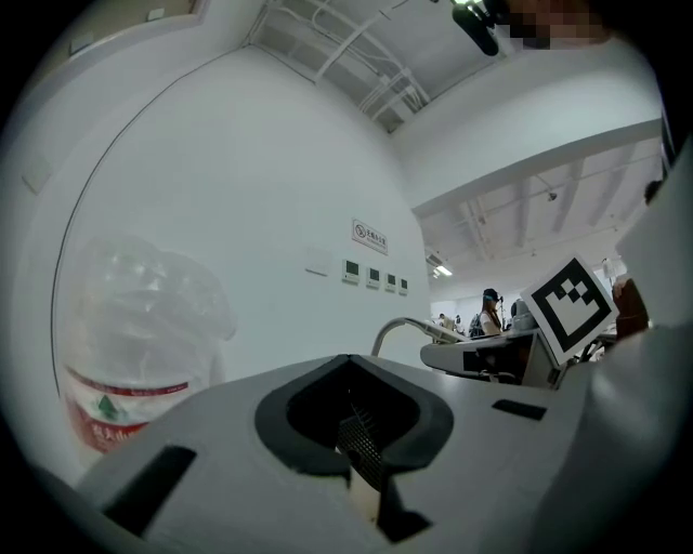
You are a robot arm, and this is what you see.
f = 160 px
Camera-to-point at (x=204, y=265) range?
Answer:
0.336 metres
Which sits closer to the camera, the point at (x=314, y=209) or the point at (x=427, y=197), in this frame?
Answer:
the point at (x=314, y=209)
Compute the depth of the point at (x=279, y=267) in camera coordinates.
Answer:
0.474 metres
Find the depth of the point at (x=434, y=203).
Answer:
1.179 metres
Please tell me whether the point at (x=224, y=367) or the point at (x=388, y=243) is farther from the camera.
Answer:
the point at (x=388, y=243)
